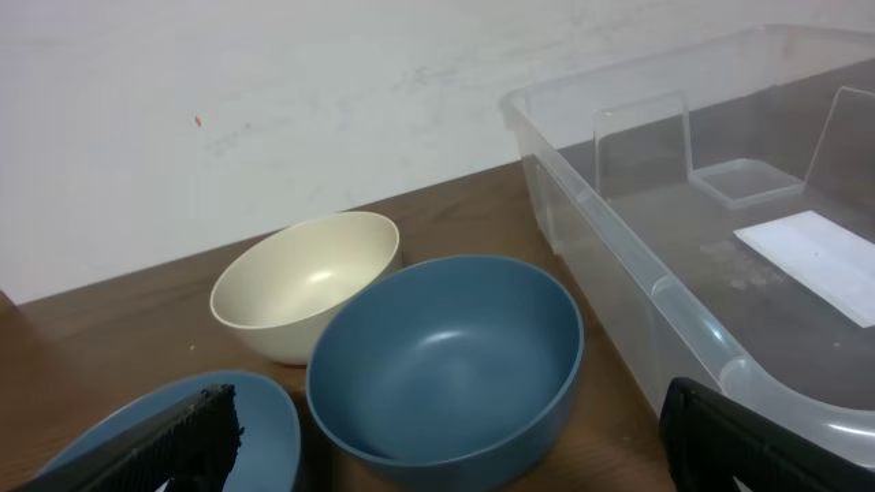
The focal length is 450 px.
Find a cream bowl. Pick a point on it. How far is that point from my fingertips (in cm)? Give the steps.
Where the fingertips would meet: pixel (436, 403), depth ≈ 9.5 cm
Cream bowl: pixel (290, 282), depth ≈ 45.2 cm
Ahead = object depth - fingertip depth = 45.2 - 9.5 = 35.7 cm
Right of the fingertips ≈ -15.3 cm
Down from the fingertips ≈ 0.3 cm
Distance = √(ahead² + right² + down²) = √(35.7² + (-15.3)² + 0.3²) = 38.8 cm
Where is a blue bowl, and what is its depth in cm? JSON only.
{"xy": [442, 375], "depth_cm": 32.5}
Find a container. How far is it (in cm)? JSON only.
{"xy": [700, 141], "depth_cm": 45.4}
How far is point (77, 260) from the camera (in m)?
0.579
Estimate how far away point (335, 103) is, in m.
0.539
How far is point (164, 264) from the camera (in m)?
0.605
